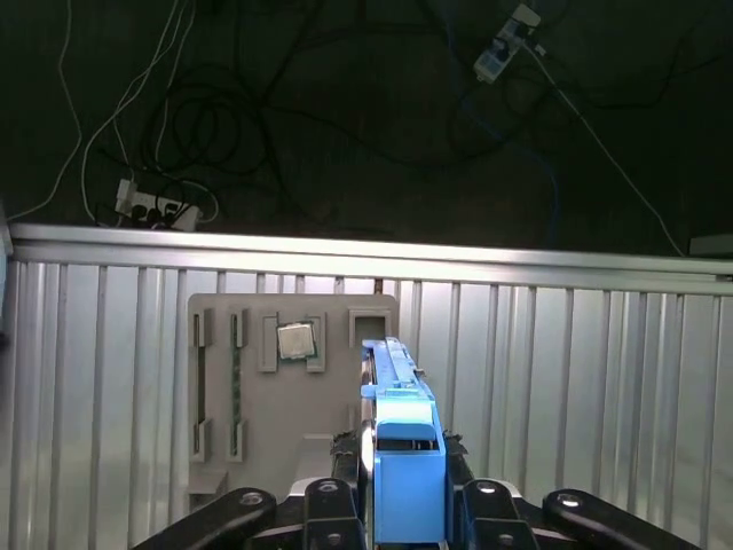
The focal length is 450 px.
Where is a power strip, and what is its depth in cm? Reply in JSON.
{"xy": [131, 199], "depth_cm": 125.0}
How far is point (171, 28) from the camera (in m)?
1.250
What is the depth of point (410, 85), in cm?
124.6
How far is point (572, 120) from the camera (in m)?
1.259
